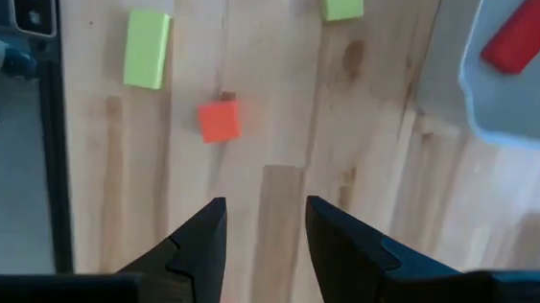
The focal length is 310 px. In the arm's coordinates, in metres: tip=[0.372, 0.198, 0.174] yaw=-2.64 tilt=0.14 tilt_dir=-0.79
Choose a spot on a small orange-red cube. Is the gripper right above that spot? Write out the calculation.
Small orange-red cube: at (218, 113)
Where the gripper would land: (259, 133)
Offset right in the picture ≈ -0.034 m
Offset up in the picture ≈ 0.020 m
Picture right, in the arm's axes = (cos(yaw), sin(yaw)) = (cos(-2.64), sin(-2.64)) = (-0.877, -0.481)
Picture up, in the arm's axes = (-sin(yaw), cos(yaw)) = (0.481, -0.877)
Move = offset right * picture right + offset up * picture up = -0.034 * (-0.877, -0.481) + 0.020 * (0.481, -0.877) = (0.039, -0.001) m
Goal = tip + move = (0.372, 0.198) + (0.039, -0.001) = (0.411, 0.197) m
Length of the move = sqrt(0.039^2 + (-0.001)^2) = 0.039 m
Lined up (within 0.02 m)? 0.039 >= 0.02, so no
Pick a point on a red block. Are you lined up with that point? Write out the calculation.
Red block: at (512, 49)
Where the gripper would land: (259, 133)
Offset right in the picture ≈ 0.203 m
Offset up in the picture ≈ 0.072 m
Picture right, in the arm's axes = (cos(yaw), sin(yaw)) = (cos(-2.64), sin(-2.64)) = (-0.877, -0.481)
Picture up, in the arm's axes = (-sin(yaw), cos(yaw)) = (0.481, -0.877)
Move = offset right * picture right + offset up * picture up = 0.203 * (-0.877, -0.481) + 0.072 * (0.481, -0.877) = (-0.143, -0.161) m
Goal = tip + move = (0.372, 0.198) + (-0.143, -0.161) = (0.229, 0.037) m
Length of the move = sqrt((-0.143)^2 + (-0.161)^2) = 0.215 m
Lined up (within 0.02 m)? 0.215 >= 0.02, so no
